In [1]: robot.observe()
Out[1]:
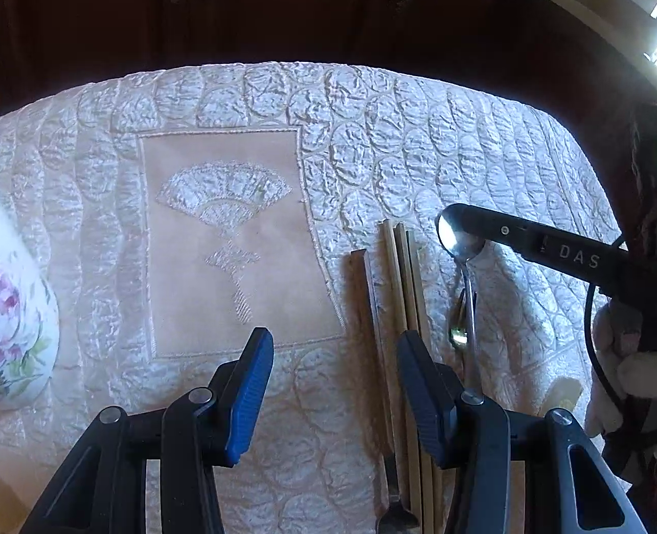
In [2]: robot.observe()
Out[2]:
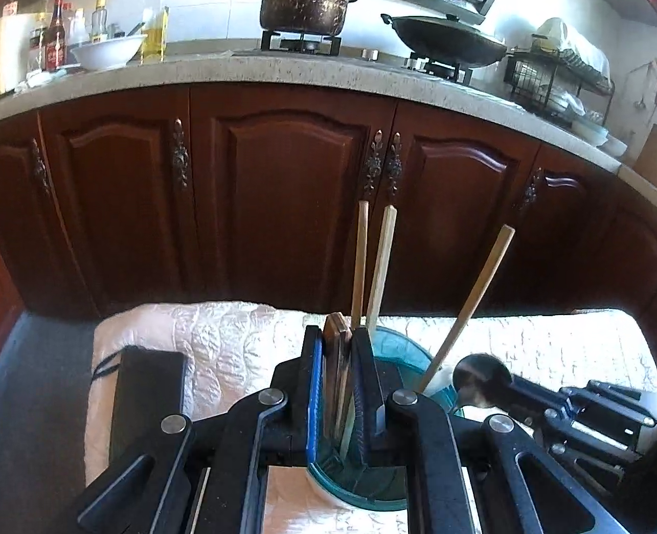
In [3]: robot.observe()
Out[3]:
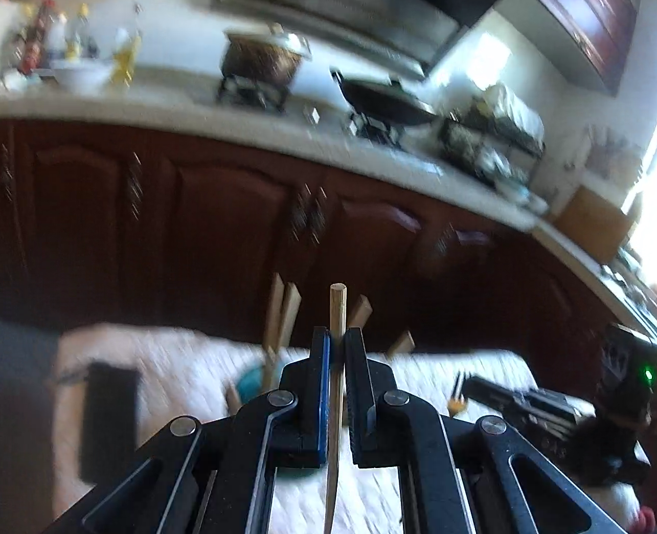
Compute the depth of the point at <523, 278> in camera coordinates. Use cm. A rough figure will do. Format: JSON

{"result_cm": 98}

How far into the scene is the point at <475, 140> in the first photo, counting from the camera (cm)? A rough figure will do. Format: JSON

{"result_cm": 23}

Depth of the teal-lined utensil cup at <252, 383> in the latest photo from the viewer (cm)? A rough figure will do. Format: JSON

{"result_cm": 29}

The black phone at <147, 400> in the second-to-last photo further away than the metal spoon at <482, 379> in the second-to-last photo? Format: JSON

{"result": true}

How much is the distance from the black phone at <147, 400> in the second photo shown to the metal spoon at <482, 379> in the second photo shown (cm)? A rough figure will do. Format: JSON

{"result_cm": 28}

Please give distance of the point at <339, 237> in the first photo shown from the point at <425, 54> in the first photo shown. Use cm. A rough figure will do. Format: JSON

{"result_cm": 70}

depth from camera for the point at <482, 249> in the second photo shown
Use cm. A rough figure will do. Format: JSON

{"result_cm": 81}

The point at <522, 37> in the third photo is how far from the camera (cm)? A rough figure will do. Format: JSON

{"result_cm": 100}

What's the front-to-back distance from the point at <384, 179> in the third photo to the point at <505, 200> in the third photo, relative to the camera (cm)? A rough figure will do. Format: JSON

{"result_cm": 32}

